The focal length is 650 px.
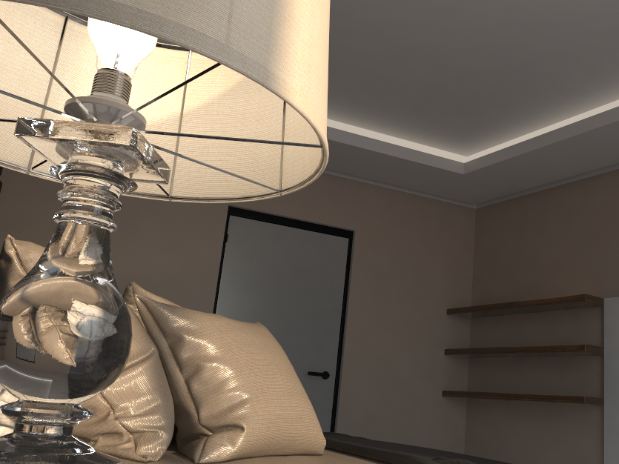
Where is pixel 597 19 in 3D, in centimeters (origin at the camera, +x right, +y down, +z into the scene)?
(140, -104, 306)

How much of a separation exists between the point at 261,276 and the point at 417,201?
1.46m

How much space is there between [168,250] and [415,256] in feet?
6.30

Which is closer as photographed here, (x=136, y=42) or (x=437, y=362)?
(x=136, y=42)

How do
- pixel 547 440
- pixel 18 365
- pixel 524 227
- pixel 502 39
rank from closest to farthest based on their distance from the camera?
pixel 18 365 → pixel 502 39 → pixel 547 440 → pixel 524 227

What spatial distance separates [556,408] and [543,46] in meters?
2.47

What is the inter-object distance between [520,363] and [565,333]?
0.47 meters

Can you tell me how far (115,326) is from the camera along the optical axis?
627mm

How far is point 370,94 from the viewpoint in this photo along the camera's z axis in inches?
163

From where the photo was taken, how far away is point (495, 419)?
4.80 metres

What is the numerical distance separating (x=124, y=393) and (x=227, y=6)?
1129 mm

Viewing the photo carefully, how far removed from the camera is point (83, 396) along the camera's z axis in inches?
24.5

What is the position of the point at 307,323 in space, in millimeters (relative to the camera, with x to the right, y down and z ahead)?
(-13, 681, 4871)

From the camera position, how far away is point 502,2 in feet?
10.0

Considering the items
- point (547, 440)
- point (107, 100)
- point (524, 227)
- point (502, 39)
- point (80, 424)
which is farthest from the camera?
point (524, 227)

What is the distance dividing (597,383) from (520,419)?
71cm

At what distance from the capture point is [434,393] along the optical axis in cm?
504

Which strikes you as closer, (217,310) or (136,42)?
(136,42)

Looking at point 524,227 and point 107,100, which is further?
point 524,227

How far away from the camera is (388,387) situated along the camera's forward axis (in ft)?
16.1

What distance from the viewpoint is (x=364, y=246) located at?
5.10 metres

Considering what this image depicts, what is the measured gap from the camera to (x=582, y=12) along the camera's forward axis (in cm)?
303

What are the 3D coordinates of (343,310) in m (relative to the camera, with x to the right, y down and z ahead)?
(0.26, 0.60, 4.97)
